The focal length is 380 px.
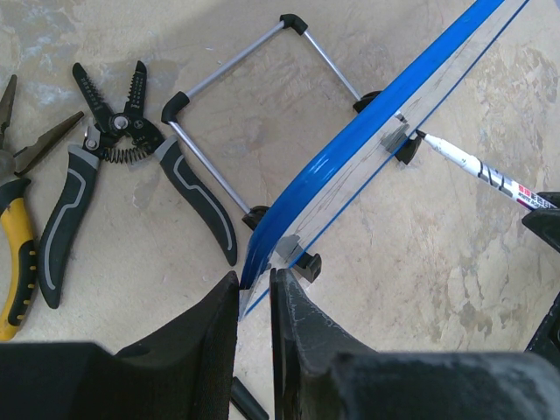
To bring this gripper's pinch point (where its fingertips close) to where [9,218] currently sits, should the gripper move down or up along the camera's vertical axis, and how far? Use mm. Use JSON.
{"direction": "up", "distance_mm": 21}

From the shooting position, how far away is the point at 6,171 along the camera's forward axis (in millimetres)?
228

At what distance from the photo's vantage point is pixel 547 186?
0.446m

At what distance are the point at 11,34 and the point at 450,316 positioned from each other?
42.6 cm

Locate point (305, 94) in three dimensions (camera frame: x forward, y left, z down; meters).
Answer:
(0.329, -0.022, -0.101)

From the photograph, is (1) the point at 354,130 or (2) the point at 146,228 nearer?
(1) the point at 354,130

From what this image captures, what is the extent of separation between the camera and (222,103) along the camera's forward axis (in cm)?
29.9

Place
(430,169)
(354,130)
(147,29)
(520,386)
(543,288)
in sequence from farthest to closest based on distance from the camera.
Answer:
(543,288)
(430,169)
(147,29)
(354,130)
(520,386)

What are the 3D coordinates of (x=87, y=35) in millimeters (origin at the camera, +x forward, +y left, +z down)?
(266, 137, -124)

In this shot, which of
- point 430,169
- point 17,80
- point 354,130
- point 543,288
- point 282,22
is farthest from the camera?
point 543,288

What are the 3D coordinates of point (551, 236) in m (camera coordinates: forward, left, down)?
(0.220, -0.161, 0.016)

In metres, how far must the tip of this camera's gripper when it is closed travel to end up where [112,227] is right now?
0.154

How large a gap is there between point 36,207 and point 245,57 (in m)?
0.193

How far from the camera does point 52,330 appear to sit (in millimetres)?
238

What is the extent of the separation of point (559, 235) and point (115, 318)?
283mm

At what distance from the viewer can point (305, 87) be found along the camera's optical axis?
13.00 inches

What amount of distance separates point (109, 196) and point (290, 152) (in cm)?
14.5

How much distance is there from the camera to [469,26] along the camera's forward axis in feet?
0.336

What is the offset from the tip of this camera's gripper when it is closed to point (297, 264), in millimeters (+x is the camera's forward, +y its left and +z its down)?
(139, -21, 16)

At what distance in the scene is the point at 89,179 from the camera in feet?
0.812

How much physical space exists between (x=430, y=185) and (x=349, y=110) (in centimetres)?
11.3

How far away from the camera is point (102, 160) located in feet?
0.853

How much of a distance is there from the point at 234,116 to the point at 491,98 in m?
0.307

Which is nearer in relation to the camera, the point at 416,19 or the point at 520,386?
the point at 520,386

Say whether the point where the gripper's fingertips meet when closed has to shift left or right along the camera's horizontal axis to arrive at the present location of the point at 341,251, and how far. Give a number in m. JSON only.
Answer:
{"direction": "right", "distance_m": 0.061}

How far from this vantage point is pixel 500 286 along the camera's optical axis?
39.7 cm
